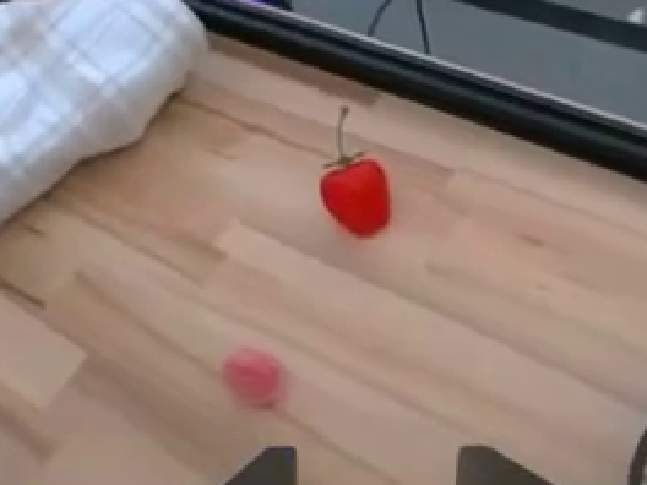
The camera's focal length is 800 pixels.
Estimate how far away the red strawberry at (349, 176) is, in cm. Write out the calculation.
Physical size ≈ 3.5 cm
Opposite edges: (321, 194), (373, 162)
Apparent size = sqrt((373 - 321)^2 + (194 - 162)^2) = 61 px
Depth = focal length * physical size / apparent size = 800 * 3.5 / 61 = 45.9 cm
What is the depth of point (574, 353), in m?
0.407
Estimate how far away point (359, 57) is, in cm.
53.0
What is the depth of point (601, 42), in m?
1.668
